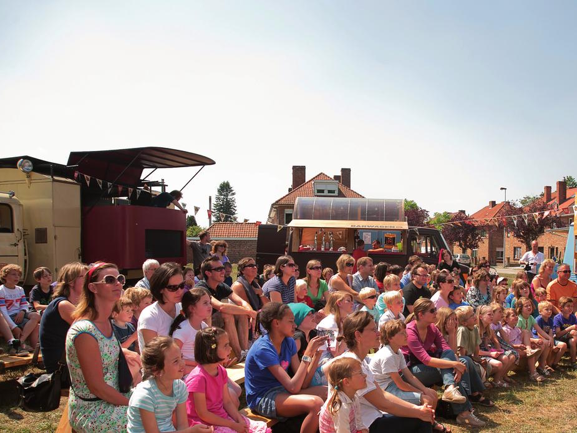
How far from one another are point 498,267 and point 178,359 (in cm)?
4451

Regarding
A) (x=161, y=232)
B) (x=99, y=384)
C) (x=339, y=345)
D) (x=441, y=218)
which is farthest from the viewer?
(x=441, y=218)

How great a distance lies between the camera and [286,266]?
677 centimetres

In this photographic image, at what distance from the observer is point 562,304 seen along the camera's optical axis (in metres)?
7.67

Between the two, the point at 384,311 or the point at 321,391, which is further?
the point at 384,311

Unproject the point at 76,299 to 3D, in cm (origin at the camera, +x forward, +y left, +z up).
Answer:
(414, 186, -73)

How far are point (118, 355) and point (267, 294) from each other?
375cm

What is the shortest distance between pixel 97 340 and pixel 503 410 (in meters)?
4.55

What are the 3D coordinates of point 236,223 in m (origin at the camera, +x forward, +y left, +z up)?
(42.31, 4.71, -0.65)

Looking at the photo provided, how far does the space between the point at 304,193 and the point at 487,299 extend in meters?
36.3

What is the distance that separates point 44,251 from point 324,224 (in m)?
7.99

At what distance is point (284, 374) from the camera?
399 centimetres

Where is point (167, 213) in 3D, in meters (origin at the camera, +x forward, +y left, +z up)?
(11.48, 2.95, 0.07)

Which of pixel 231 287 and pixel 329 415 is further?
pixel 231 287

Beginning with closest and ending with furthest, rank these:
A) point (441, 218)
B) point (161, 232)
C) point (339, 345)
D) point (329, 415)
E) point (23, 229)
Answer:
point (329, 415)
point (339, 345)
point (23, 229)
point (161, 232)
point (441, 218)

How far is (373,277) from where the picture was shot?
361 inches

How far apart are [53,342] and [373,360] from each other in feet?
9.65

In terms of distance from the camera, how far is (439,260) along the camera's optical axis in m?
13.6

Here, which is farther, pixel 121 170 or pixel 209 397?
pixel 121 170

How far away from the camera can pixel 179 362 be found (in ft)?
9.71

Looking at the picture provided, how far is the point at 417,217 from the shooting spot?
51.9 m

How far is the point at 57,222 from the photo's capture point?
9654mm

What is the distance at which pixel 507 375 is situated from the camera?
676 cm
